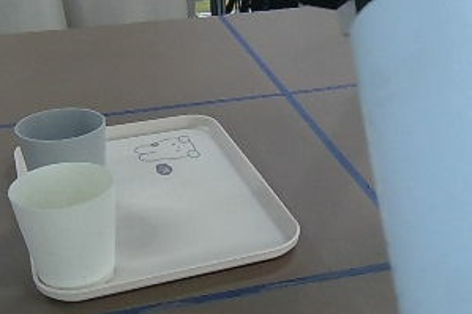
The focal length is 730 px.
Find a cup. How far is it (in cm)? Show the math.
Position in the image: (62, 201)
Endpoints: (60, 163), (65, 287)
Apparent span = sqrt((65 - 60)^2 + (287 - 163)^2) = 124 px
Physical span ≈ 9.7 cm
Depth = focal length * physical span / apparent span = 730 * 9.7 / 124 = 57.1 cm
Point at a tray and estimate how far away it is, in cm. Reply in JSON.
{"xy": [199, 210], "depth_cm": 67.5}
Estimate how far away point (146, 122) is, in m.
0.831
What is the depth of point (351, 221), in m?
0.656
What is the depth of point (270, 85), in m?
0.960
